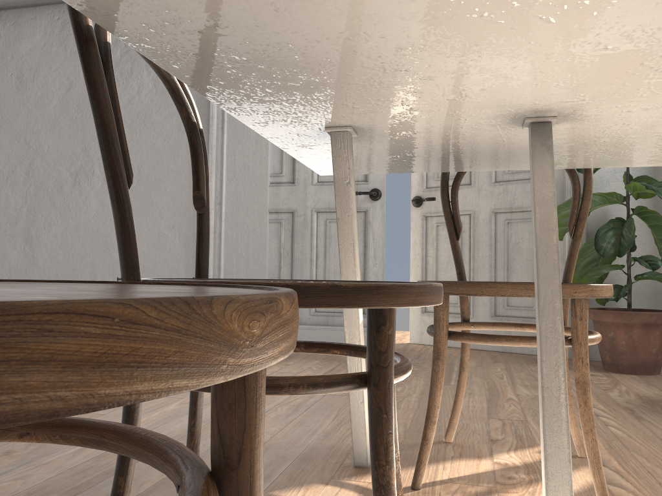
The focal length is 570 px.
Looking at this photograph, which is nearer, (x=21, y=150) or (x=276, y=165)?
(x=276, y=165)

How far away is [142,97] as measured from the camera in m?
4.09

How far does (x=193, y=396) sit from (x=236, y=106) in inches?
19.9

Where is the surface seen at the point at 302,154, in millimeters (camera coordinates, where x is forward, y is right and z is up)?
(1374, -67, 237)

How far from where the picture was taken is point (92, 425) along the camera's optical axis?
1.47 feet

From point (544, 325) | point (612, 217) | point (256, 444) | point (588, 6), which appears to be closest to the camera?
point (256, 444)

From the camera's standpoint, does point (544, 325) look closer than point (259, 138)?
Yes

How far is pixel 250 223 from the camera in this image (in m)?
3.85

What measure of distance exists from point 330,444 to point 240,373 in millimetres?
1439

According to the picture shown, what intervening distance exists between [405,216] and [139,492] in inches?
1745

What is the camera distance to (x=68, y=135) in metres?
4.22

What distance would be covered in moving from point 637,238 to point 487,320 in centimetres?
98

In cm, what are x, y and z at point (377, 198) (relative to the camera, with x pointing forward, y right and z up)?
(366, 29, 35)

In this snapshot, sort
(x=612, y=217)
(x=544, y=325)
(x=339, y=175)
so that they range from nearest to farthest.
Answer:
(x=544, y=325) < (x=339, y=175) < (x=612, y=217)

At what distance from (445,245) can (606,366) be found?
1309 millimetres

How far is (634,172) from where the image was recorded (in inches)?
130

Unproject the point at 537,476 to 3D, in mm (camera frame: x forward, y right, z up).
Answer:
(1334, 481, -520)

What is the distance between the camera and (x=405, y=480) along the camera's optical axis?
1.29 metres

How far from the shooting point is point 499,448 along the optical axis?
1.55 m

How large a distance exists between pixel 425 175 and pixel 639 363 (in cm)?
181

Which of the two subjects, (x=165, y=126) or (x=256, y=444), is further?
(x=165, y=126)

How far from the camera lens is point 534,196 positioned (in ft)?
3.23

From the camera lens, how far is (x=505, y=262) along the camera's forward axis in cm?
360
